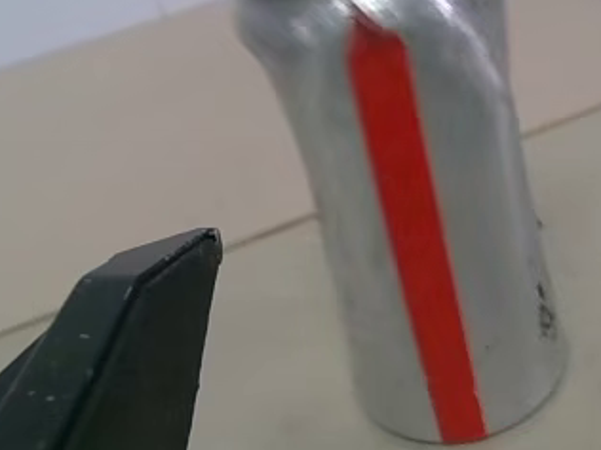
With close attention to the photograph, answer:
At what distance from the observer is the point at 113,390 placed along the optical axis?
0.069m

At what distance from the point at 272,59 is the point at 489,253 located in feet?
0.182

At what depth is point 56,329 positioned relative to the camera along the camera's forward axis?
2.89 inches

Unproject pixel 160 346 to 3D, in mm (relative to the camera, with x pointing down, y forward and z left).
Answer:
(13, 81, 14)

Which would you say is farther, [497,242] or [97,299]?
[497,242]

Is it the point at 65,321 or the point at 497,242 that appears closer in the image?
the point at 65,321

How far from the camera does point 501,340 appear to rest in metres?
0.154

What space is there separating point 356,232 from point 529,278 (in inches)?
1.56

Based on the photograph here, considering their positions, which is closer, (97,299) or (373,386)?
(97,299)

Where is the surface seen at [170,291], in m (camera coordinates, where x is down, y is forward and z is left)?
(0.007, 0.084, 0.014)

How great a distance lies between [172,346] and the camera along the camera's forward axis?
85 millimetres

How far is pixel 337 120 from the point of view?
12.9 cm

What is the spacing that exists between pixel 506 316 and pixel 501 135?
40 millimetres

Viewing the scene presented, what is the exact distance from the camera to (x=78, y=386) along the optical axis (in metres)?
0.066

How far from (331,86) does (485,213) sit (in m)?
0.039

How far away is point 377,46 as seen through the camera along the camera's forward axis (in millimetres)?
119

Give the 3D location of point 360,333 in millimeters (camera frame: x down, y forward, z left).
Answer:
(23, 160, -13)

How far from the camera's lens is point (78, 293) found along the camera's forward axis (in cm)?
7.8

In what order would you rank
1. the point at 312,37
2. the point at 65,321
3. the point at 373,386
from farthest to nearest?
the point at 373,386 → the point at 312,37 → the point at 65,321

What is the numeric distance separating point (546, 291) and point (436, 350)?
0.031m

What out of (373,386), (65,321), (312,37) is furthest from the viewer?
(373,386)

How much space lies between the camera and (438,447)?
0.553ft
